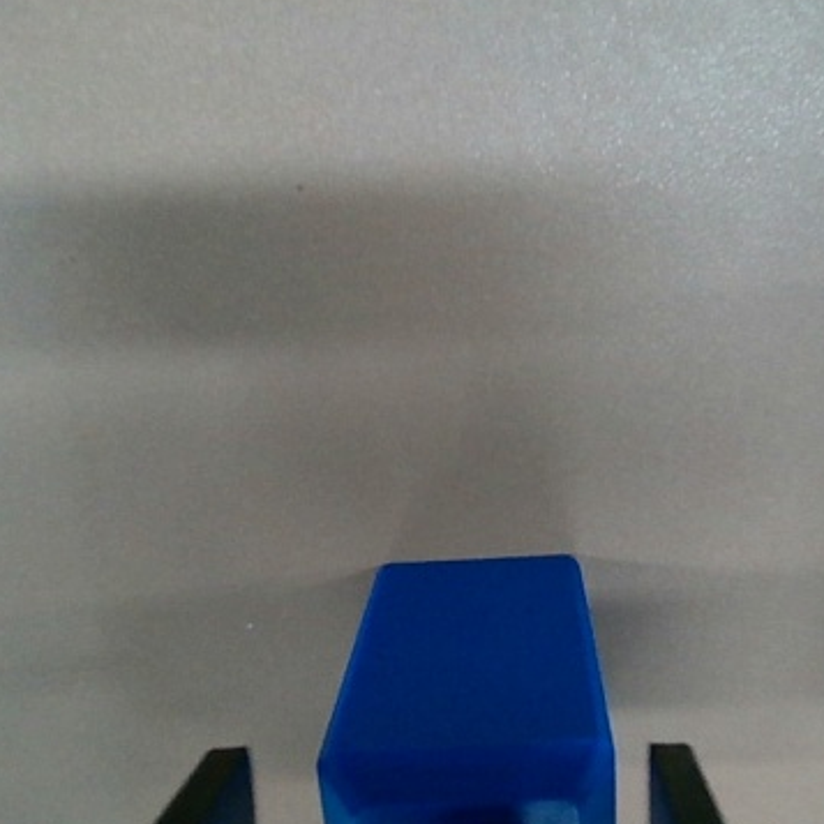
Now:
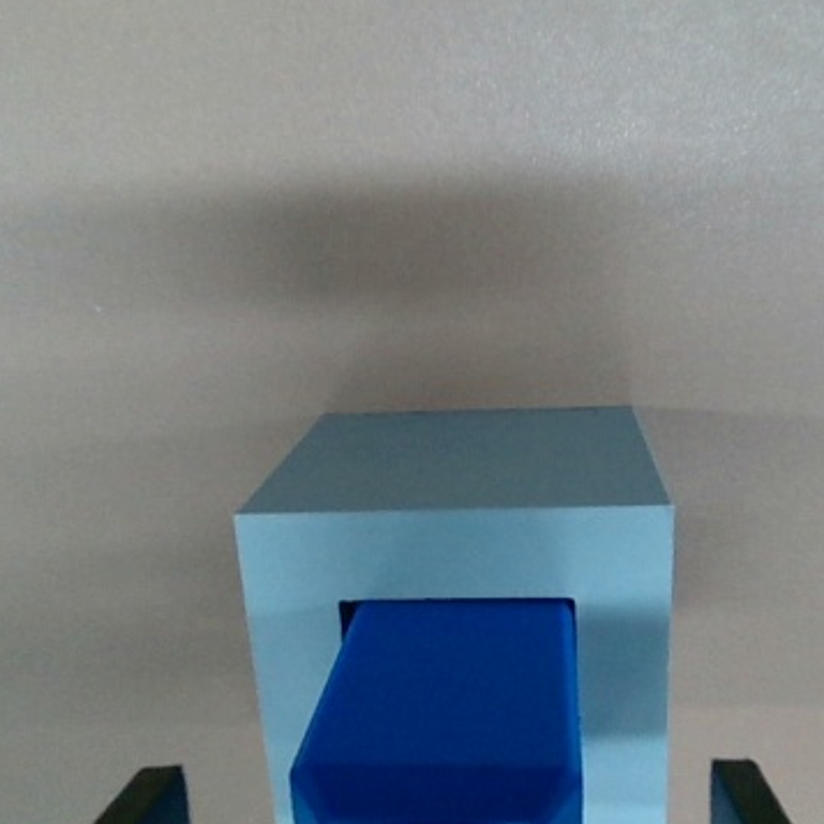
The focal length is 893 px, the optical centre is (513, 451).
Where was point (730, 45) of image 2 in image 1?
out of view
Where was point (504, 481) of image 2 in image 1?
out of view
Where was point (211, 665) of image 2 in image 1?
[768, 619]
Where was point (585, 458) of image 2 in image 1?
out of view
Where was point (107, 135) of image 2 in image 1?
out of view
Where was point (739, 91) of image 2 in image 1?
out of view
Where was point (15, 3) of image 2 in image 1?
out of view
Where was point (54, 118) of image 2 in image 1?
out of view
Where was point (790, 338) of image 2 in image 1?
out of view
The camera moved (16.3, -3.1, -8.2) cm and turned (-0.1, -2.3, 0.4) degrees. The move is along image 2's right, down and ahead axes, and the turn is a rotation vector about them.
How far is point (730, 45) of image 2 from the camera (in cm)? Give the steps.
Match in image 1: out of view, so can't triangulate
Depth by eye ≈ 22.4 cm
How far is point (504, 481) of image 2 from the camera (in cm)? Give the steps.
Match in image 1: out of view, so can't triangulate
Depth by eye ≈ 19.9 cm
